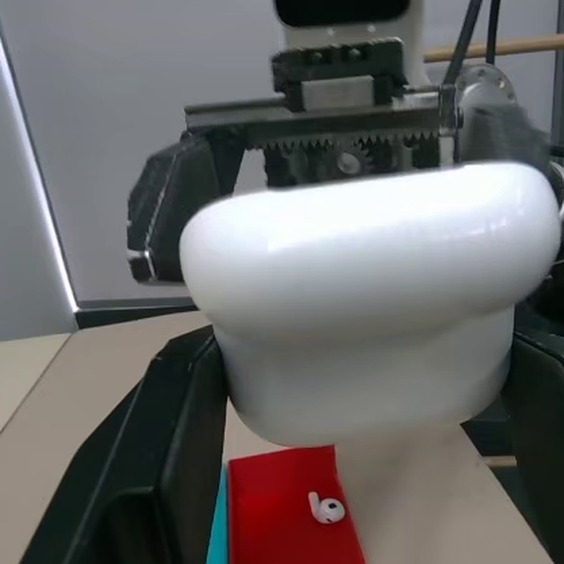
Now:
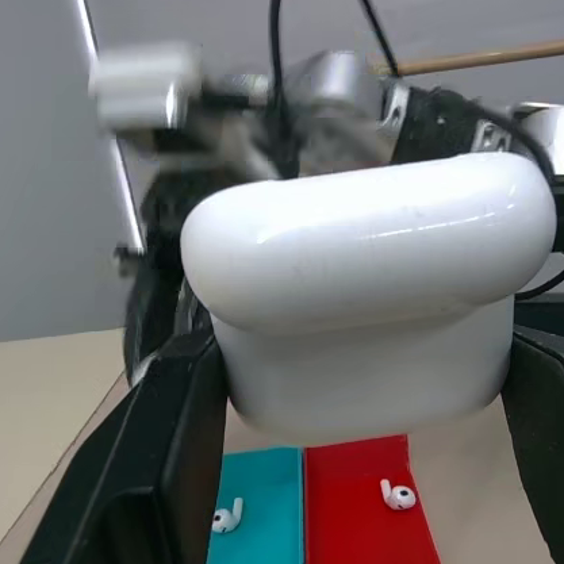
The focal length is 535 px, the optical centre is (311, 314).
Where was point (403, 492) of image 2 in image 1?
[332, 505]
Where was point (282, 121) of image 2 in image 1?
moved
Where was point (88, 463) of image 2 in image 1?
on the gripper
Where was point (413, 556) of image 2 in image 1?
out of view
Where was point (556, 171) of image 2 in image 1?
hidden
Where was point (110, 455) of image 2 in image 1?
on the gripper
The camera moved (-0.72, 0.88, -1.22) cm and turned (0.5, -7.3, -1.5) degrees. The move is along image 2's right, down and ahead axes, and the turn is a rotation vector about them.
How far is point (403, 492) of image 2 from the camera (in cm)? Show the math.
Match in image 1: (332, 505)
Lens distortion: small
Without the rotation = (332, 505) rotated by (-0.5, 7.3, 1.5) degrees = (396, 514)
Shift in y = 514 − 492 = 22 px
Pixels from centre = 514 − 314 = 200 px
Depth = (focal length × move down − pixels from centre × move ahead) / shift = (535 × 0.88 − 200 × (-1.22)) / 22 = (470.8 − (-244)) / 22 = 714.8 / 22 = 32.5 cm
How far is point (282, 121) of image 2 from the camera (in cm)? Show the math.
Match in image 1: it moved, so can't triangulate
Depth ≈ 25.4 cm
